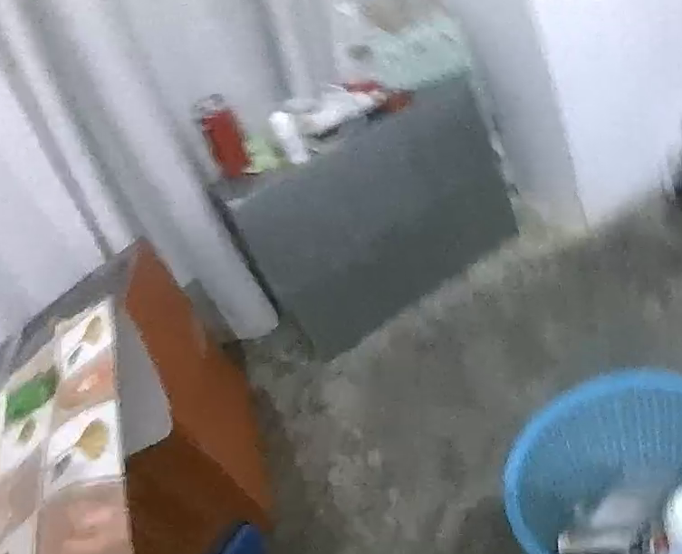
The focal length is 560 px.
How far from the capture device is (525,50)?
1.119m

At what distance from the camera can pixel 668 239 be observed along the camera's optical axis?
943mm

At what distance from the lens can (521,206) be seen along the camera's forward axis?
1327mm

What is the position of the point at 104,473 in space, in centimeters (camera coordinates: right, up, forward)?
(-18.1, -13.3, 36.6)

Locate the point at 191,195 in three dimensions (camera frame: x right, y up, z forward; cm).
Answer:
(-34.7, 18.9, 123.9)

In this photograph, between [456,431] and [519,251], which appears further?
[519,251]

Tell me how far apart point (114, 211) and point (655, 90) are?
4.308 ft

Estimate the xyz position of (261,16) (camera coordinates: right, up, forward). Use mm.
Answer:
(-232, 648, 1285)

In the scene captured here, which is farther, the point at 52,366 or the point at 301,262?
the point at 301,262

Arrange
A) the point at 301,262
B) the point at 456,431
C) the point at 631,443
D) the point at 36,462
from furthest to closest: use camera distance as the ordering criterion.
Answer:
the point at 301,262, the point at 456,431, the point at 631,443, the point at 36,462

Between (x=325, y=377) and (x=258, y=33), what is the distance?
85.1 cm

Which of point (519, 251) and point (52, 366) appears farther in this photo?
point (519, 251)

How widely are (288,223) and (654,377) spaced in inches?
29.83

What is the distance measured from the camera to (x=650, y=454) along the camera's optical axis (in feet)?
1.689

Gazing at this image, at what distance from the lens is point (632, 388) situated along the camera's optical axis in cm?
50.9

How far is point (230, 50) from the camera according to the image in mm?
1280

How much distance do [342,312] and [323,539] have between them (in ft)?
1.620

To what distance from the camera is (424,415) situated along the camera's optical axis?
90.5cm

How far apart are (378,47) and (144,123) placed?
523 millimetres

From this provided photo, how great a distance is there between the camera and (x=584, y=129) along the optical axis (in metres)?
1.170

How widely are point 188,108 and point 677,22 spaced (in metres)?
1.235

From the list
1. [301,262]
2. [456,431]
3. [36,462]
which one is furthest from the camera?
[301,262]

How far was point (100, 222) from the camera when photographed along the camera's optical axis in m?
1.136
